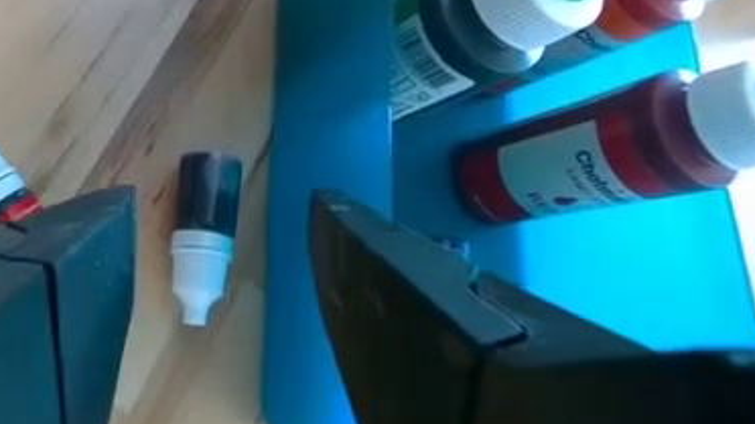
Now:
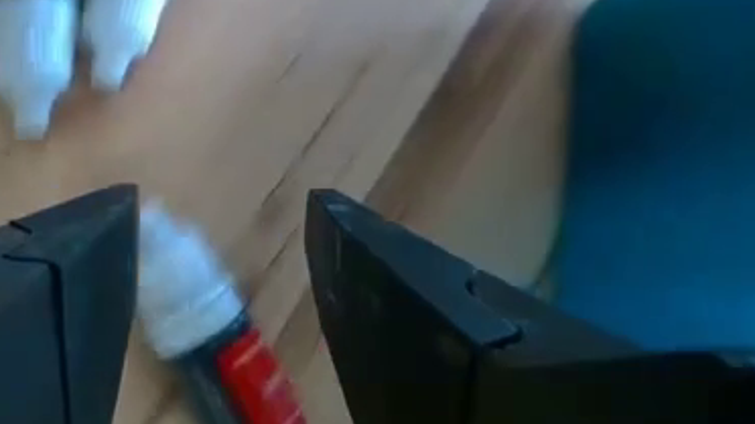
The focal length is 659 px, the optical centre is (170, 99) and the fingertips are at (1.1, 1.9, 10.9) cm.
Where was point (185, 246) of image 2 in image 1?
out of view
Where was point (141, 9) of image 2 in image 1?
out of view
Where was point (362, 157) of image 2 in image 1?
[123, 84]
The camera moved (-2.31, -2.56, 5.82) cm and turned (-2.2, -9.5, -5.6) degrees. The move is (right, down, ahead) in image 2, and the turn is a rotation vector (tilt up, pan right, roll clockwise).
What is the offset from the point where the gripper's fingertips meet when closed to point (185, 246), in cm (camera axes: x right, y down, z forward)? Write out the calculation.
Same point in image 1: out of view, so can't triangulate
Estimated depth ≈ 12.6 cm
Right of the camera = (x − centre x) × depth ÷ focal length = (185 − 170) × 12.6 ÷ 659 = 0.3 cm
Down from the camera = (y − centre y) × depth ÷ focal length = (246 − 99) × 12.6 ÷ 659 = 2.8 cm
Offset = (right, down, depth) − fingertips = (0.3, 2.8, 12.6) − (1.1, 1.9, 10.9) = (-0.8, 0.9, 1.7) cm
Between the fingers? maybe
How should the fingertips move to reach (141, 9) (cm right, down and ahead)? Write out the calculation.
Same point in image 1: out of view, so can't triangulate
Estimated depth ≈ 12.7 cm
Right of the camera = (x − centre x) × depth ÷ focal length = (141 − 170) × 12.7 ÷ 659 = -0.6 cm
Down from the camera = (y − centre y) × depth ÷ focal length = (9 − 99) × 12.7 ÷ 659 = -1.7 cm
Offset = (right, down, depth) − fingertips = (-0.6, -1.7, 12.7) − (1.1, 1.9, 10.9) = (-1.7, -3.6, 1.8) cm
Between the fingers? no
